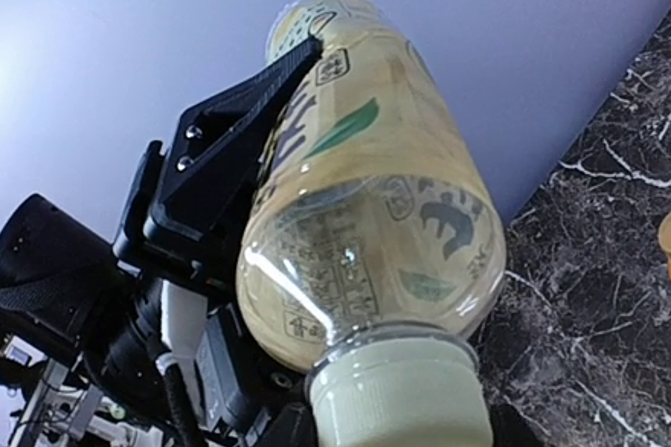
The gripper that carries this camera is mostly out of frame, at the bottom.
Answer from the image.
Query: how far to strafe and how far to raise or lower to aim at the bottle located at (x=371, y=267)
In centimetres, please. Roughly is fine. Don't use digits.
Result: one centimetre to the left, three centimetres up
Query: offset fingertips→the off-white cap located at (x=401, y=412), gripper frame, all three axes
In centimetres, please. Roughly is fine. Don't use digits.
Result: zero centimetres to the right, two centimetres up, one centimetre back
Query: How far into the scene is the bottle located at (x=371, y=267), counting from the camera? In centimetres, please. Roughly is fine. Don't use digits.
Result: ten centimetres
